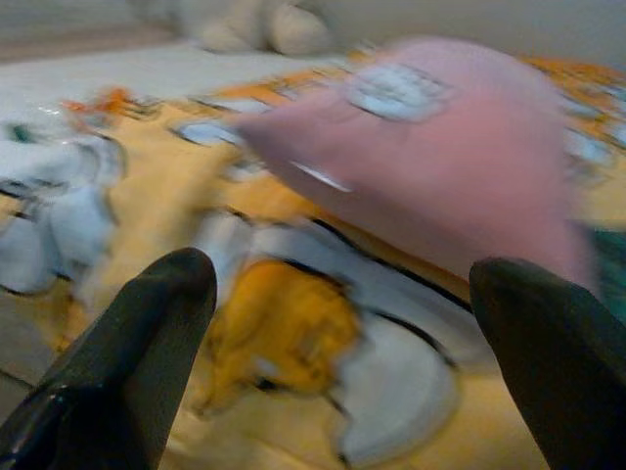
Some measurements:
Estimate the depth separation of the surface at (432, 390) relative to the surface at (555, 217). I need it in metres. Just the number.
0.046
Please compute the straight-line distance between the surface at (432, 390) and the surface at (315, 140). I need it in metres. Just the number.
0.199
How much depth separates the surface at (522, 396) from the surface at (327, 229), in metres? Just the number.
0.271
How far apart are the surface at (390, 70) and the surface at (398, 373) in real space, point to point, in metres? Just the number.
0.236
From this vantage point, how far off is the surface at (315, 140), in metres? Just the number.
0.274
0.19 m — is the surface at (398, 373) closer than that to the camera?
No
i need the depth for the surface at (390, 70)
I need it in metres. Just the number.
0.315
